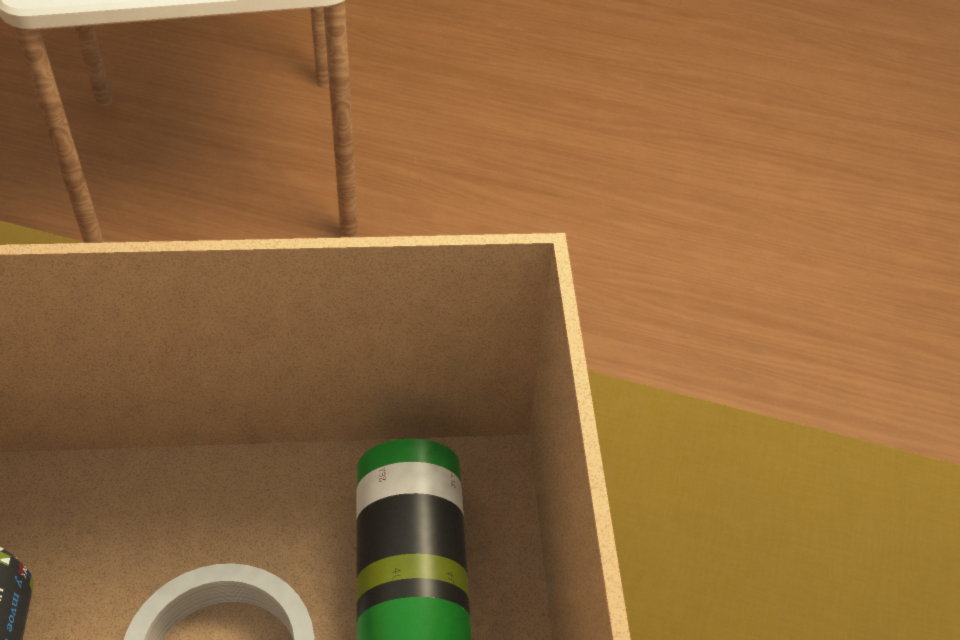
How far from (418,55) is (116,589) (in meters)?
1.611

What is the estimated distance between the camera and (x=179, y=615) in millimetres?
604

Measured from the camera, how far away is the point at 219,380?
0.632m

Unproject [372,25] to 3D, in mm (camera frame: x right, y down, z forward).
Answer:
(-202, -553, 2151)

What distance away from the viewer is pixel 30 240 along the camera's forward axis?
0.786m

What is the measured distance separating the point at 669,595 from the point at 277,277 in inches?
10.88

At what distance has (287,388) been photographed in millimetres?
642

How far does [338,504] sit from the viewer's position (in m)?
0.657

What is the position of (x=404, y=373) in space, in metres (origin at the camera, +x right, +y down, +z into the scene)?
(-0.042, 0.030, 0.639)

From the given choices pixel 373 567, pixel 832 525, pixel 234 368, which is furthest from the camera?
pixel 832 525

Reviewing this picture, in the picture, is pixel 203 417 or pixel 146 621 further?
pixel 203 417

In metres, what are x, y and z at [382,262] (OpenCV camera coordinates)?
(-0.048, -0.029, 0.568)

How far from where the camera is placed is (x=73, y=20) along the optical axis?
1399mm

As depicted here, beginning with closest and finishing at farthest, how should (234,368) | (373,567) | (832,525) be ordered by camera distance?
(373,567) → (234,368) → (832,525)

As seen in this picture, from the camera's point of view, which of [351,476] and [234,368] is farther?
[351,476]

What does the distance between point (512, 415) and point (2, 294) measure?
0.287 metres

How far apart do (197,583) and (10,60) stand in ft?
5.612

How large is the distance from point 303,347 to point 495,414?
127 millimetres

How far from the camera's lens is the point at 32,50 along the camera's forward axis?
1.427 m

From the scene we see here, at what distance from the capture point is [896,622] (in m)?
0.629

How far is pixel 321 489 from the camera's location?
663 millimetres

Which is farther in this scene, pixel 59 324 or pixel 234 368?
pixel 234 368

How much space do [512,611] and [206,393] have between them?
20.8cm
